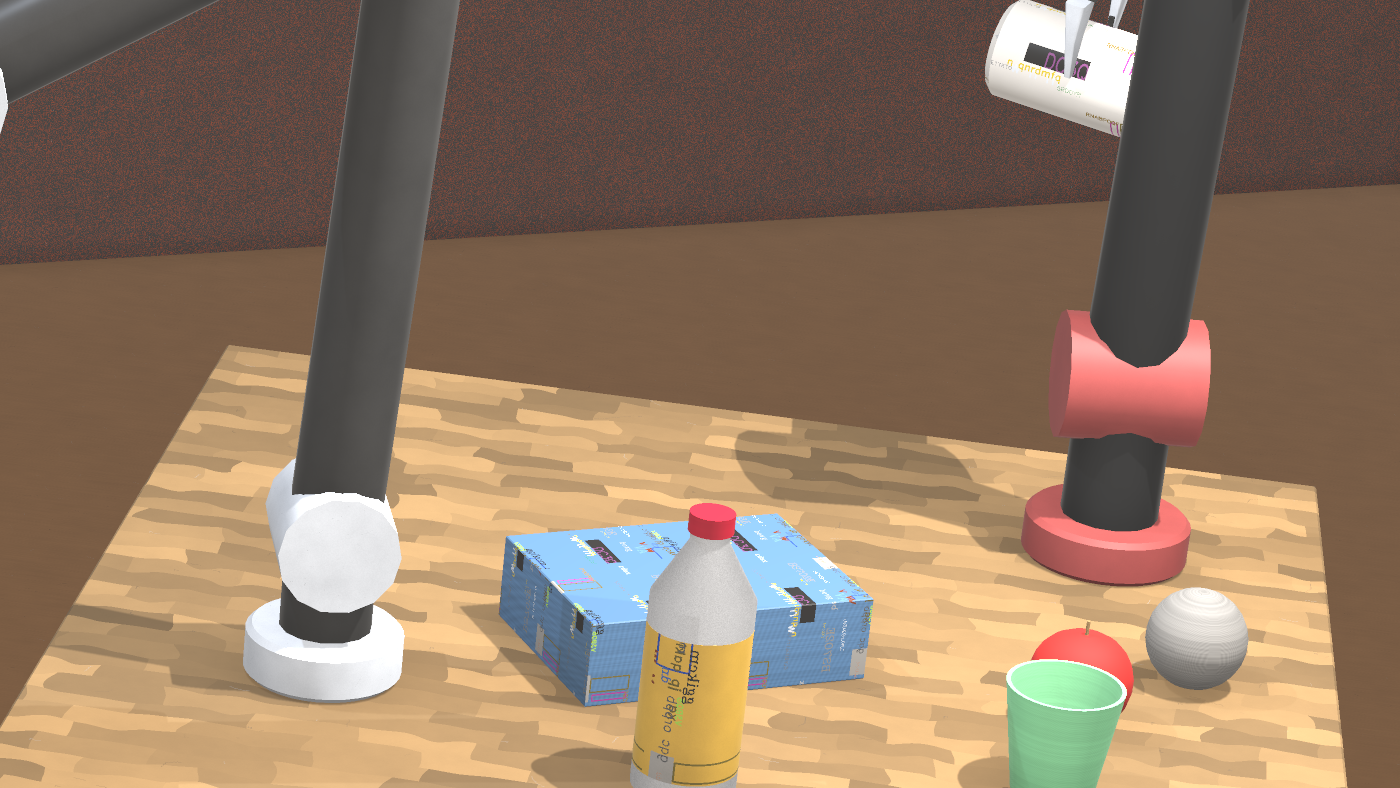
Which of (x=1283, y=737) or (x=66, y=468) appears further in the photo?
(x=66, y=468)

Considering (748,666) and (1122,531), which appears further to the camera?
(1122,531)

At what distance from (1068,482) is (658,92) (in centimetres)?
346.0

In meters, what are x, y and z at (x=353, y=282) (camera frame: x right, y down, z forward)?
(-0.225, -0.072, 2.784)

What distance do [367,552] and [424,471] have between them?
43.2cm

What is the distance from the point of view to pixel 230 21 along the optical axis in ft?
20.530

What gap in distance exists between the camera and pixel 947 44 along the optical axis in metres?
6.819

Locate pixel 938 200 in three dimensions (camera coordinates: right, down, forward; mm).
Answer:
(385, -312, 6921)

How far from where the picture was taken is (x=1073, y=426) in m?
3.169

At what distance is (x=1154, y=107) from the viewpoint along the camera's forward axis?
3.057 metres

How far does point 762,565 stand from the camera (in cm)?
300.5

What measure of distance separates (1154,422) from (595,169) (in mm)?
3509

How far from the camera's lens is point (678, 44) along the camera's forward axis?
21.662 ft

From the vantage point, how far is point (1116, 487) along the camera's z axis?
3191 mm

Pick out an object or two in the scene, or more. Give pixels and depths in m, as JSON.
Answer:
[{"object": "box", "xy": [612, 576], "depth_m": 2.959}, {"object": "jar", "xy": [1040, 66], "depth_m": 3.462}]

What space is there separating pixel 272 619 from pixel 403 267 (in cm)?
27.6

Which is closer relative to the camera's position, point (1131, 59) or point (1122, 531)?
point (1122, 531)

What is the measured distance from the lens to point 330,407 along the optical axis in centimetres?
281.5
